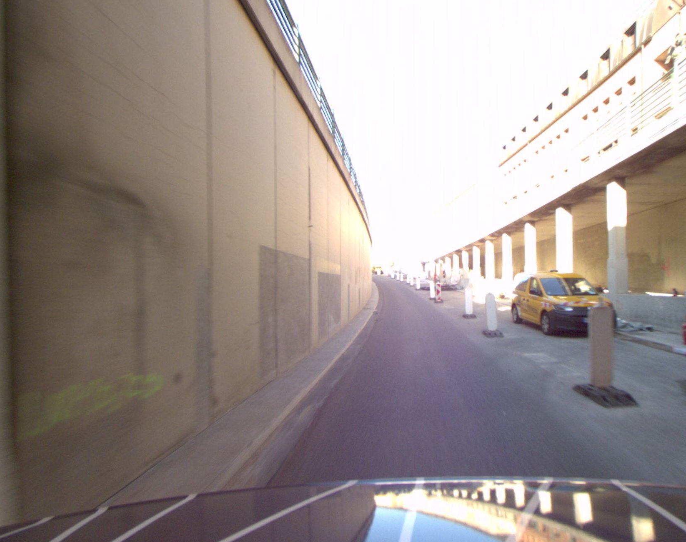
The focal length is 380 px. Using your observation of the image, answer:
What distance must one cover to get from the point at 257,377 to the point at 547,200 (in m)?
14.6

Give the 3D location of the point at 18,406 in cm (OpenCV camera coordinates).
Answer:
(-169, 74, 244)

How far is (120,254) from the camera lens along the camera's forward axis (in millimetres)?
3196

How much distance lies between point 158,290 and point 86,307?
71cm

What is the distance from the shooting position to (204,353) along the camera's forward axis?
4.25 m

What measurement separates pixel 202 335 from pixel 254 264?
1565 millimetres

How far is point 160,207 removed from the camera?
365 cm

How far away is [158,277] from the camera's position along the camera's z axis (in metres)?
3.60

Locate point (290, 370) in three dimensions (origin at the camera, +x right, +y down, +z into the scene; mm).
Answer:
(-838, 1766, 6972)

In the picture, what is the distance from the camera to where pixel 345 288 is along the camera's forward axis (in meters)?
13.1

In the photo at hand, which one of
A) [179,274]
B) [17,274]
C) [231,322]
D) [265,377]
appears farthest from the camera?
[265,377]

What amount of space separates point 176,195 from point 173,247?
501mm

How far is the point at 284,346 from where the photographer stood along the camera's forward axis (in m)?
6.71

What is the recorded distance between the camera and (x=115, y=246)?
3.14m

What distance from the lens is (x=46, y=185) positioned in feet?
8.75

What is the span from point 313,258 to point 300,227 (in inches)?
42.6

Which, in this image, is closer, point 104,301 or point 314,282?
point 104,301

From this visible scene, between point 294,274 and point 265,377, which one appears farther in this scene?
point 294,274

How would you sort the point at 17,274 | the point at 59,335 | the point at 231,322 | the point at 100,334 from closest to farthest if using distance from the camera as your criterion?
the point at 17,274 → the point at 59,335 → the point at 100,334 → the point at 231,322

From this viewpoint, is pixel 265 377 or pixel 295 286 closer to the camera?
pixel 265 377

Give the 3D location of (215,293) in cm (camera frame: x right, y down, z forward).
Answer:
(-130, 26, 449)

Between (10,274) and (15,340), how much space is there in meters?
0.36

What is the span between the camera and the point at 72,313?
109 inches
